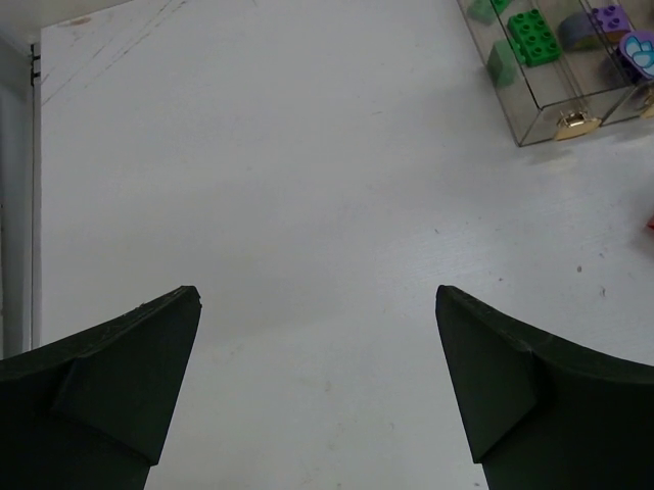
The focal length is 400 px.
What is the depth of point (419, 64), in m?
0.444
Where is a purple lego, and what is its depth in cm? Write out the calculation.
Position in the image: (611, 19)
Edge pixels: (601, 27), (627, 17)
Span in pixels = sqrt((627 - 601)**2 + (27 - 17)**2) = 28 px
Actual span ~ 2.8 cm
Depth = focal length * actual span / span in pixels = 400 * 2.8 / 28 = 40.0 cm
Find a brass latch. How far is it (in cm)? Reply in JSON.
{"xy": [575, 125], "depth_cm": 35.7}
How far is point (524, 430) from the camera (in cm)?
8.3
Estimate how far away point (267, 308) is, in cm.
38.5
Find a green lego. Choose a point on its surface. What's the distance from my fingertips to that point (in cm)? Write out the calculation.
Where the fingertips would meet: at (314, 294), depth ~ 14.9 cm
Green lego: at (527, 26), depth ~ 43.0 cm
Ahead = object depth - fingertip depth = 43.0 - 14.9 = 28.1 cm
Right of the fingertips ~ 22.1 cm
Down from the fingertips ~ -26.1 cm
Straight-line distance = sqrt(ahead**2 + right**2 + down**2) = sqrt(28.1**2 + 22.1**2 + (-26.1)**2) = 44.3 cm
